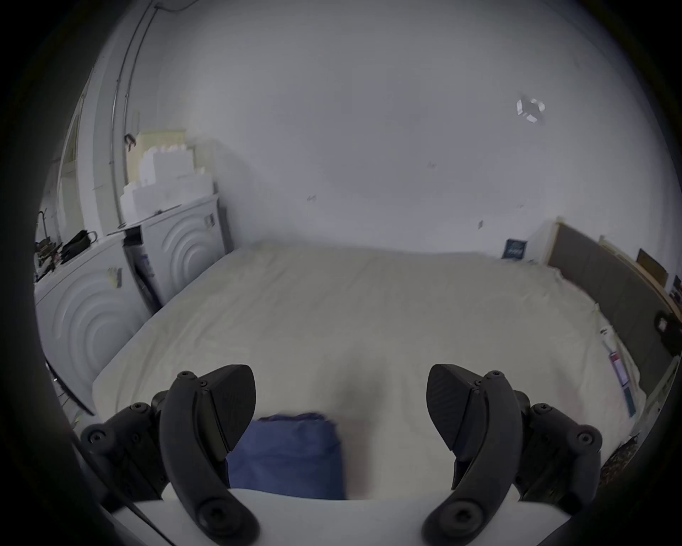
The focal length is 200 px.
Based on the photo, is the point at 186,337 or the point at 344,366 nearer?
the point at 344,366

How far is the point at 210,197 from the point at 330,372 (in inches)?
45.83

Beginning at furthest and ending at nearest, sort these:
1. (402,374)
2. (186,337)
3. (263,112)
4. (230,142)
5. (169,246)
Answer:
1. (230,142)
2. (263,112)
3. (169,246)
4. (186,337)
5. (402,374)

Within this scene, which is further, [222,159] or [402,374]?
[222,159]

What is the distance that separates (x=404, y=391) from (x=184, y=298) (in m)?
0.842

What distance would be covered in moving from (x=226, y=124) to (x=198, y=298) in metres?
1.080

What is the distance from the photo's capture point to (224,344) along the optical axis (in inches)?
19.03

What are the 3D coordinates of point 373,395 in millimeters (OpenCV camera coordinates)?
(67, 259, 373)

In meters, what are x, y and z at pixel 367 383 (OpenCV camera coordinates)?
(0.056, 0.242, 0.400)

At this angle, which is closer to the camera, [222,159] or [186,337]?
[186,337]

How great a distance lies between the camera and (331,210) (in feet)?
3.563

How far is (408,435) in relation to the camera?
0.289 m

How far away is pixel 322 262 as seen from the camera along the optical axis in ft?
3.054

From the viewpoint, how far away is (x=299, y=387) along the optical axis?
15.39 inches

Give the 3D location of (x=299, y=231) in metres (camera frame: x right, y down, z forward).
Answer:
(-0.254, -0.254, 1.180)

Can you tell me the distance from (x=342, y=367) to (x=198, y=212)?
108.3cm

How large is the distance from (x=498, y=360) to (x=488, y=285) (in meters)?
0.422

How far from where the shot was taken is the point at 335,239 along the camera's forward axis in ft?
3.811

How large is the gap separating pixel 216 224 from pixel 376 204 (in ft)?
3.167

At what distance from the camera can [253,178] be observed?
106.5 cm

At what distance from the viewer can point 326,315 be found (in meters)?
0.598

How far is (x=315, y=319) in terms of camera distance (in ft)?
1.922

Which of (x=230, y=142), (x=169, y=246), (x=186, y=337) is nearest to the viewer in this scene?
(x=186, y=337)
